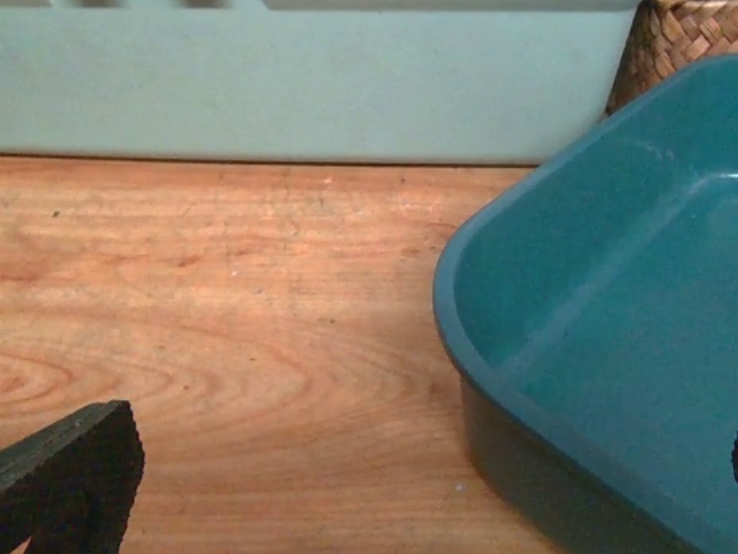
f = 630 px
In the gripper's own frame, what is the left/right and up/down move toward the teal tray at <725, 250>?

0.125 metres right and 0.060 metres down

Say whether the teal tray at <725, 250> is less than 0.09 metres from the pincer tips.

nope

